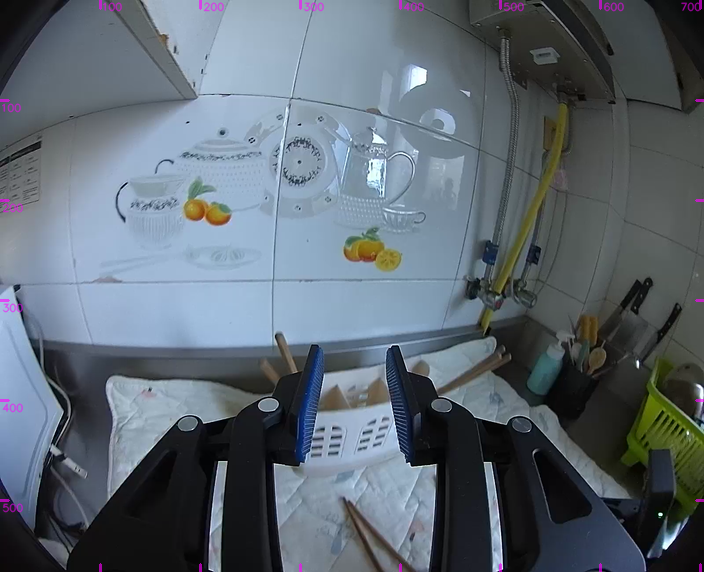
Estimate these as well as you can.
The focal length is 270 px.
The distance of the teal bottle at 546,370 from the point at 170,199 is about 78 cm.
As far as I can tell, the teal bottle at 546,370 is 49 cm from the camera.
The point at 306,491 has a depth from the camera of 28 cm.
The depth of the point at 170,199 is 27 cm.
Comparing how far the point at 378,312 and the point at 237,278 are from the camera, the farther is the point at 378,312.
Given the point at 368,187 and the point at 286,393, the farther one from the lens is the point at 368,187.
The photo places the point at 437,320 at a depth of 52 cm.
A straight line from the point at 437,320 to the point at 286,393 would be 47 cm long.
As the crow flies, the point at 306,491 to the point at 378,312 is 31 cm.
